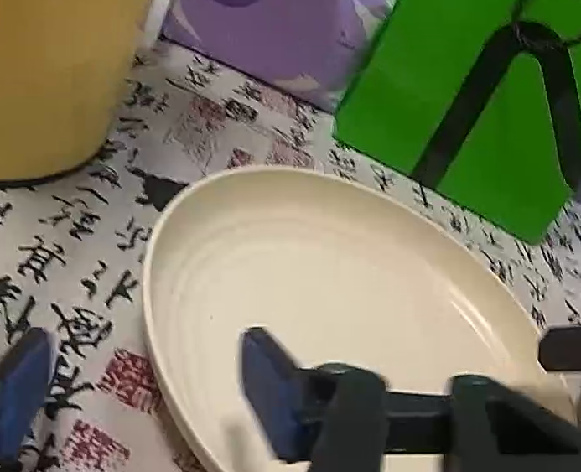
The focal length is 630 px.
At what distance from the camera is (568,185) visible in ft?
1.359

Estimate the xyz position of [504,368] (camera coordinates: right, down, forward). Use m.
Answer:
(0.106, 0.064, 0.289)

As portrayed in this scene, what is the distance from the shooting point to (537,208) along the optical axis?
42.5 cm

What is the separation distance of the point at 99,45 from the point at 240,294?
0.112m

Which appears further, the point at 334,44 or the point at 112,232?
the point at 334,44

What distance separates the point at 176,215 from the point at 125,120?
4.15 inches

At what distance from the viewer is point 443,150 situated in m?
0.412

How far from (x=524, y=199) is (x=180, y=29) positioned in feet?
0.880

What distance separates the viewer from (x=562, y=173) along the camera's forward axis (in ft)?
1.345

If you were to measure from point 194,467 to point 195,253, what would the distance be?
8.6 centimetres

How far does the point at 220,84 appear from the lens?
15.88 inches

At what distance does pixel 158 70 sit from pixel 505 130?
0.751 feet

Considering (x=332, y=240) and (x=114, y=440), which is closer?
(x=114, y=440)

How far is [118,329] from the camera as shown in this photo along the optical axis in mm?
215

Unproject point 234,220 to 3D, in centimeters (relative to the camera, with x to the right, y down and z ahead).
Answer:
(-2.4, -0.6, 26.8)

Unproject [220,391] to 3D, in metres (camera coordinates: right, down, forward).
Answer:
(-0.023, 0.055, 0.215)

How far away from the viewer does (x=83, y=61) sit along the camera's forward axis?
22.6cm

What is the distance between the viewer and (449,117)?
40.0cm

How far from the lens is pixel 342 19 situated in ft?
1.305

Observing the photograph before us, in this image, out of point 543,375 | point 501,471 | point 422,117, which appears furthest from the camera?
point 422,117

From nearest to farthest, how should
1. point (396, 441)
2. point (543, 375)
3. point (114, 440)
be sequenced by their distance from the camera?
point (396, 441)
point (114, 440)
point (543, 375)

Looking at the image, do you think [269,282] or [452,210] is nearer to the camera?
[269,282]

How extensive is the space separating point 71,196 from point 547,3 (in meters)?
0.304
